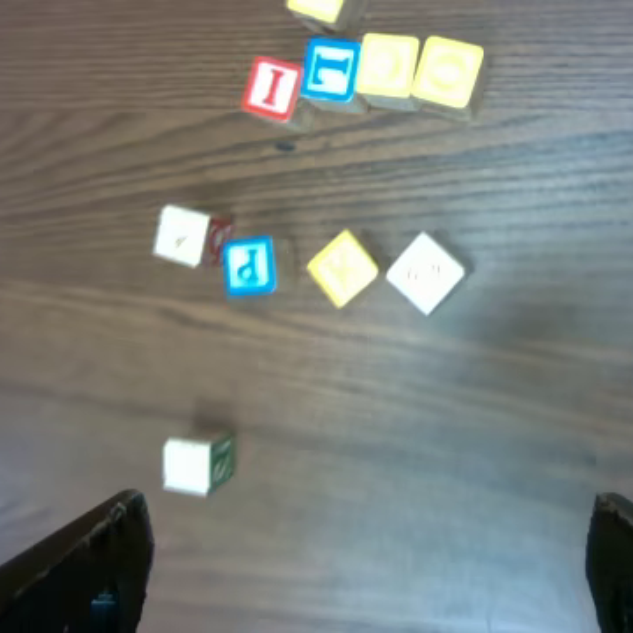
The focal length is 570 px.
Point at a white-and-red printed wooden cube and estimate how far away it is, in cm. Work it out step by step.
Position in the image: (271, 97)
Endpoints: (274, 122), (288, 62)
Apparent span = √((288 − 274)² + (122 − 62)²) = 62 px
Physical span ≈ 3.2 cm
Depth = focal length × physical span / apparent span = 570 × 3.2 / 62 = 29.4 cm
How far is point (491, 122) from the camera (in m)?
0.303
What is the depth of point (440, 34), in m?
0.307
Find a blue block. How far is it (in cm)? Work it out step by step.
Position in the image: (248, 254)
Endpoints: (247, 238), (253, 294)
Apparent span = √((253 − 247)² + (294 − 238)²) = 56 px
Physical span ≈ 3.1 cm
Depth = focal length × physical span / apparent span = 570 × 3.1 / 56 = 31.6 cm
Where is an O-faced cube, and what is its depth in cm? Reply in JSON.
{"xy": [333, 53], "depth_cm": 29.3}
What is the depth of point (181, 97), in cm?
35.4
